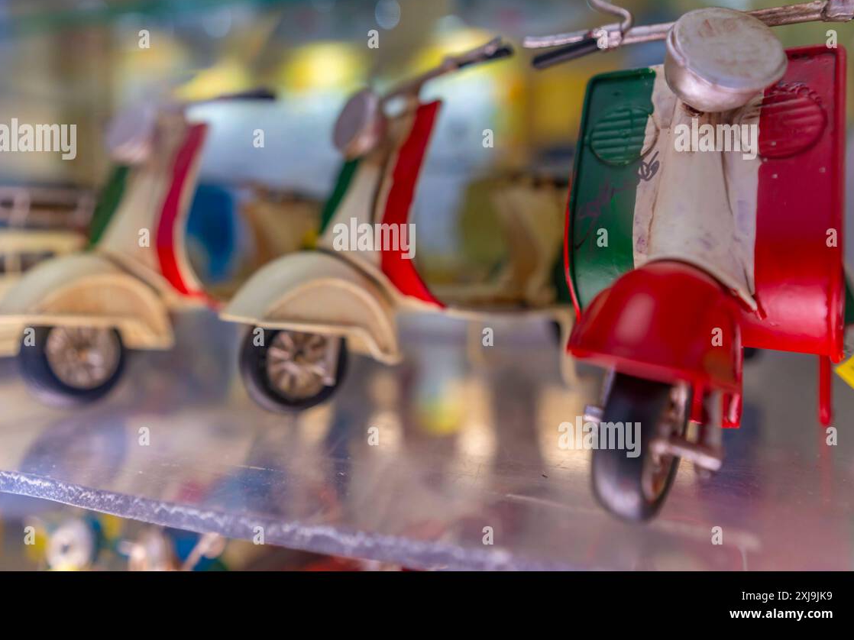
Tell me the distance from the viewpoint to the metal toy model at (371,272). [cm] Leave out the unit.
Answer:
14.3
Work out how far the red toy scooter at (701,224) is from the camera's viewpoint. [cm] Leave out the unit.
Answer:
10.3
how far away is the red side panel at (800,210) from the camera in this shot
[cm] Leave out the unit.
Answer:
10.4
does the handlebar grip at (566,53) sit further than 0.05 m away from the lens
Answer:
yep
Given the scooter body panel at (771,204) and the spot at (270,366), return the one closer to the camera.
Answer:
scooter body panel at (771,204)
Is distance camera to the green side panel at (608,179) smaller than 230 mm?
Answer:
yep
